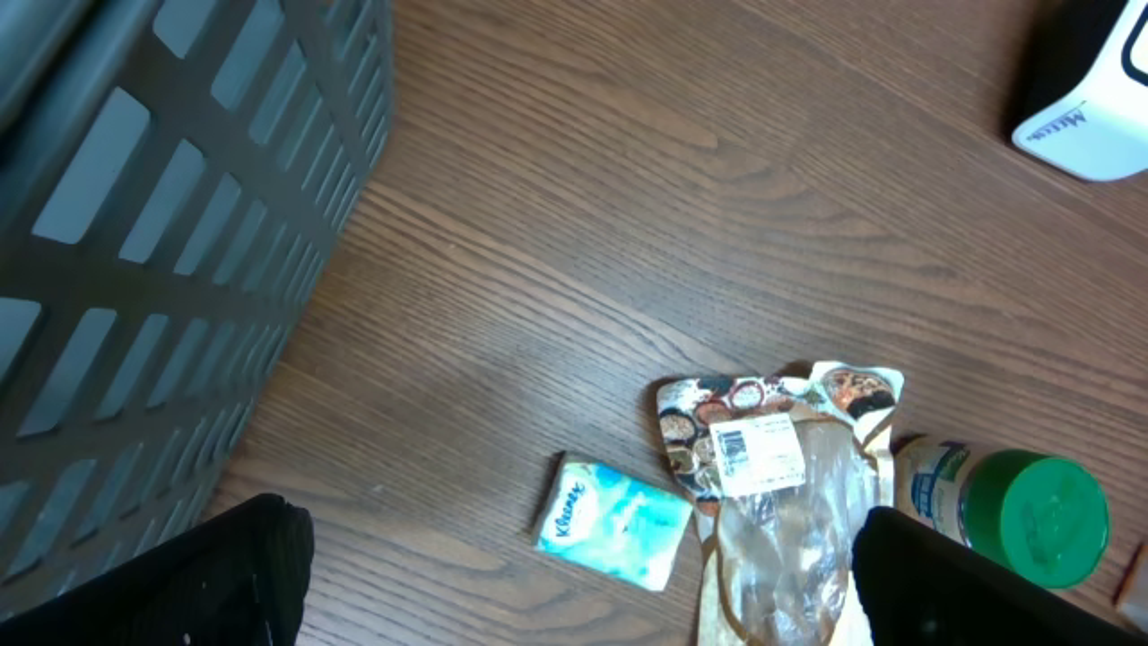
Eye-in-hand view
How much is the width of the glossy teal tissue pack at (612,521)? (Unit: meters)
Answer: roughly 0.051 m
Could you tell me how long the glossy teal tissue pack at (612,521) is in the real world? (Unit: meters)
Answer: It's 0.075 m long.
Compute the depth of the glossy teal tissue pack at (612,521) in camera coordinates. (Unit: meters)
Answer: Roughly 0.309 m from the viewpoint.
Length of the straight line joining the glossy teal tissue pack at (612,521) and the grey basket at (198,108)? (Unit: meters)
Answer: My estimate is 0.259 m.
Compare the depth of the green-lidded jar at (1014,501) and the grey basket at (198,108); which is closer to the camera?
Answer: The grey basket, I think.
